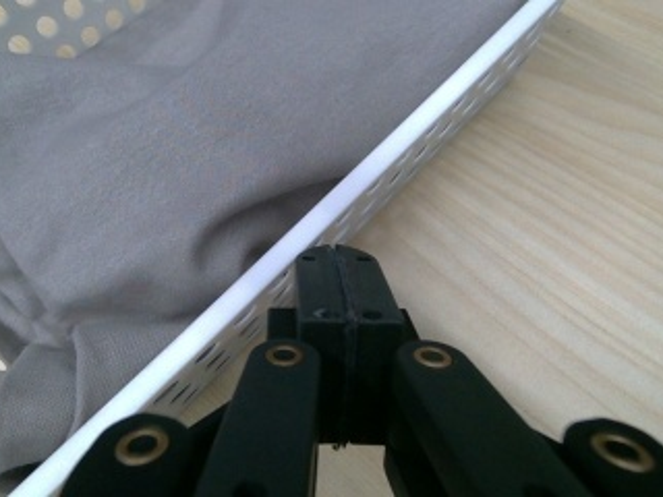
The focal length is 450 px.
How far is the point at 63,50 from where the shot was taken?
0.209 m

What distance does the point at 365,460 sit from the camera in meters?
0.154

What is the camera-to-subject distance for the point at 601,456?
0.056 metres

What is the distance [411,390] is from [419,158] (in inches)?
4.55

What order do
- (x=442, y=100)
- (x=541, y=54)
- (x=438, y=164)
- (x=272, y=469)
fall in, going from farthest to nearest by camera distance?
(x=541, y=54)
(x=438, y=164)
(x=442, y=100)
(x=272, y=469)

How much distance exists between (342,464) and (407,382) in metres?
0.102

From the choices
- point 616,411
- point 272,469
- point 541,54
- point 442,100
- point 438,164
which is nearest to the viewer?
point 272,469

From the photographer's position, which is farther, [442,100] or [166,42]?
[166,42]

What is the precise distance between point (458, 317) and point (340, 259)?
8.7 cm

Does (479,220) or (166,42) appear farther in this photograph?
(166,42)

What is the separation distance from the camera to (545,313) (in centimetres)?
17.4

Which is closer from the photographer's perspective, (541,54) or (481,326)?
(481,326)

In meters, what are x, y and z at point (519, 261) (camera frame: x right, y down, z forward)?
(0.071, 0.005, 0.181)

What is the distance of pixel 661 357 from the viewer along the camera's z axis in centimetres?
16.9

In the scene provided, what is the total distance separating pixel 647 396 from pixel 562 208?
0.240ft

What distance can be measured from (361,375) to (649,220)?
0.166m

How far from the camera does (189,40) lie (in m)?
0.217

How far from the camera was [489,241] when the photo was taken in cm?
18.3

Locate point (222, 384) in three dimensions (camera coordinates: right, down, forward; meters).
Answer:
(-0.041, 0.051, 0.164)

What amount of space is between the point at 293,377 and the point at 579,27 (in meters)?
0.235

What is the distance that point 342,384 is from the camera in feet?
0.254

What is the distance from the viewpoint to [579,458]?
5.7cm

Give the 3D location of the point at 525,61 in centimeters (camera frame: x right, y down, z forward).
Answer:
(8.7, -8.5, 21.2)
